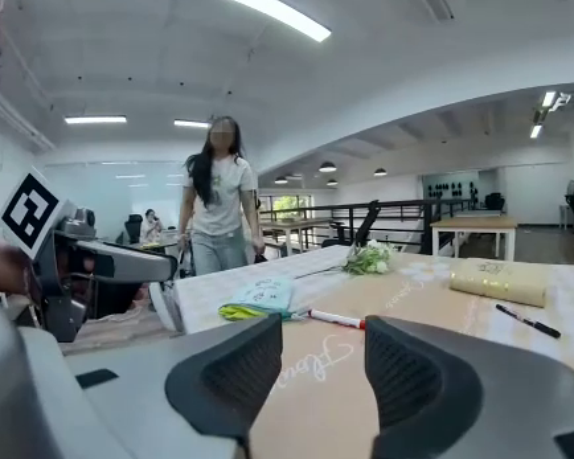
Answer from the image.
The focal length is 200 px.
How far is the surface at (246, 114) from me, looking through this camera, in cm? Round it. 508 cm
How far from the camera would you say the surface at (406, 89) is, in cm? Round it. 209 cm
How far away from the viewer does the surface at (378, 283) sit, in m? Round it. 0.50 m
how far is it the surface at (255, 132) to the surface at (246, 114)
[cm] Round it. 64 cm
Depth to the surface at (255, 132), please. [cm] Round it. 561 cm
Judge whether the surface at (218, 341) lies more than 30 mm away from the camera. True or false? true
